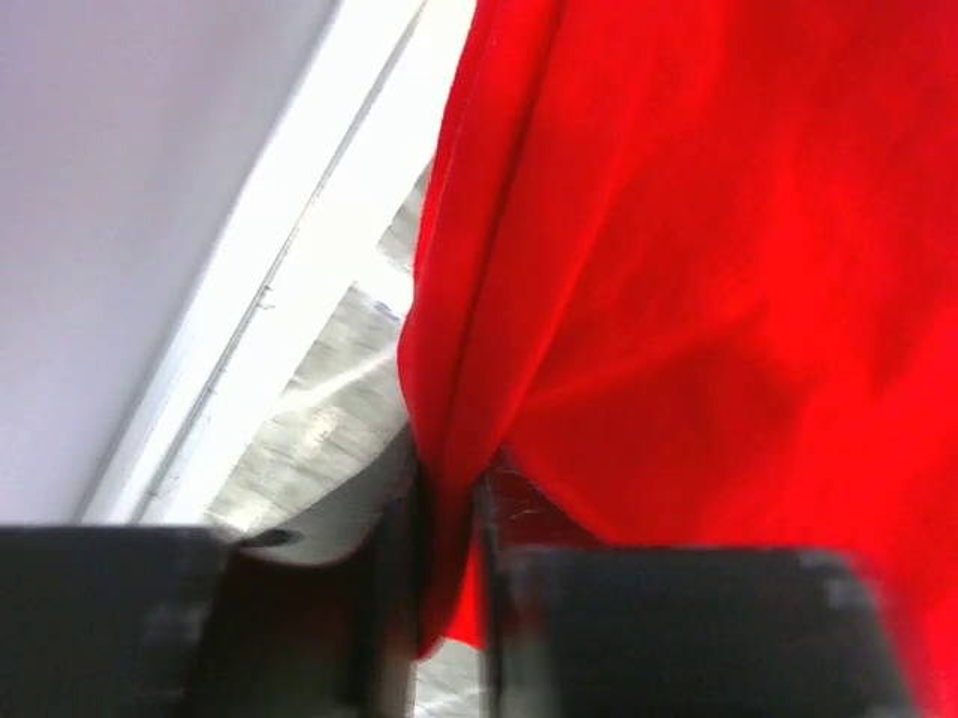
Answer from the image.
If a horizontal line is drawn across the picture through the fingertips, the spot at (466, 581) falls below it.
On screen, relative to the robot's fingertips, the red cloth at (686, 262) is higher.
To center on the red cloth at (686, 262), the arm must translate right.
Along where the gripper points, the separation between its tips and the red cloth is 1.8 cm.
